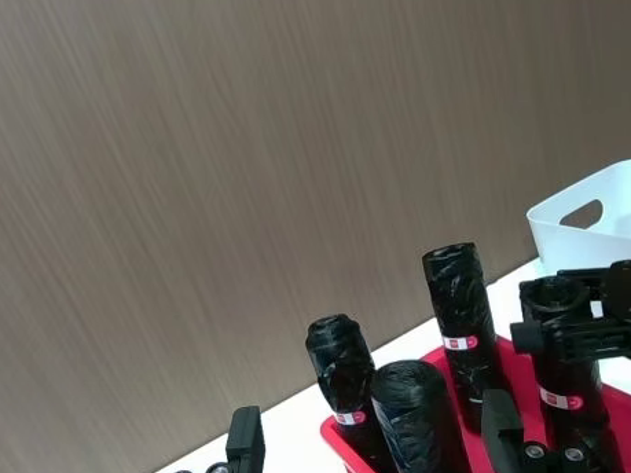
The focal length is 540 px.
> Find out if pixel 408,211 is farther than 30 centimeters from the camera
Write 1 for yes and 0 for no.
1
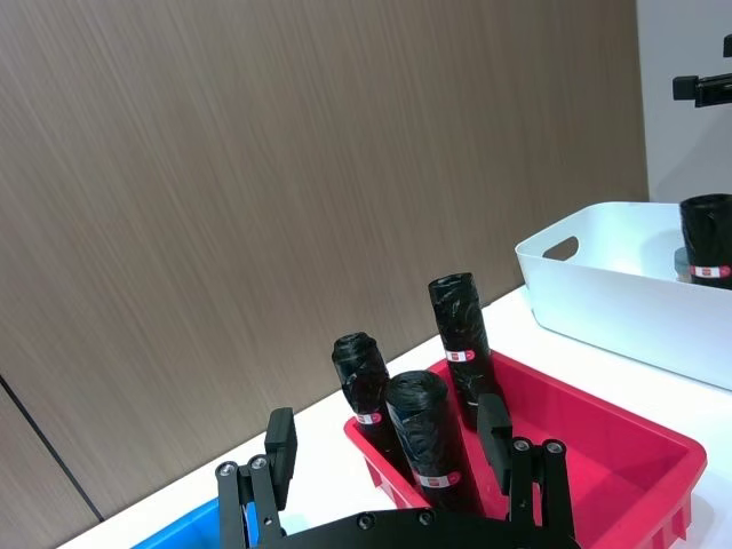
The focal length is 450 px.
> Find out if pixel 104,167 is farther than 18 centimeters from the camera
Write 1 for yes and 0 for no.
1
